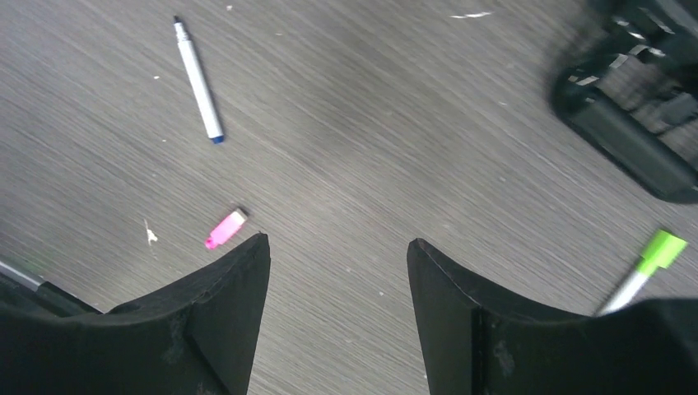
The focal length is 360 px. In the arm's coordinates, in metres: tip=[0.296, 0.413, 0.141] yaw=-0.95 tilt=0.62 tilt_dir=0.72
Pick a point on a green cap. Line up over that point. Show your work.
Green cap: pixel (665, 247)
Spot straight below the gripper: (352, 184)
Error right in the picture ≈ 0.229 m
Error up in the picture ≈ -0.043 m
Picture right, in the arm's axes = (cos(yaw), sin(yaw)) = (cos(-0.95), sin(-0.95)) = (0.582, -0.813)
Picture up, in the arm's axes = (-sin(yaw), cos(yaw)) = (0.813, 0.582)
Move = error right * picture right + error up * picture up = 0.229 * (0.582, -0.813) + (-0.043) * (0.813, 0.582) = (0.098, -0.211) m
Goal = tip + move = (0.296, 0.413) + (0.098, -0.211) = (0.394, 0.202) m
Length of the move = sqrt(0.098^2 + (-0.211)^2) = 0.233 m
Lined up to begin with (within 0.02 m)? 0.233 >= 0.02, so no
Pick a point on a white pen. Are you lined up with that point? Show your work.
White pen: pixel (211, 125)
Spot straight below the gripper: (352, 184)
Error right in the picture ≈ -0.100 m
Error up in the picture ≈ 0.044 m
Picture right, in the arm's axes = (cos(yaw), sin(yaw)) = (cos(-0.95), sin(-0.95)) = (0.582, -0.813)
Picture up, in the arm's axes = (-sin(yaw), cos(yaw)) = (0.813, 0.582)
Move = error right * picture right + error up * picture up = -0.100 * (0.582, -0.813) + 0.044 * (0.813, 0.582) = (-0.022, 0.107) m
Goal = tip + move = (0.296, 0.413) + (-0.022, 0.107) = (0.274, 0.520) m
Length of the move = sqrt((-0.022)^2 + 0.107^2) = 0.109 m
Lined up (within 0.02 m)? 0.109 >= 0.02, so no
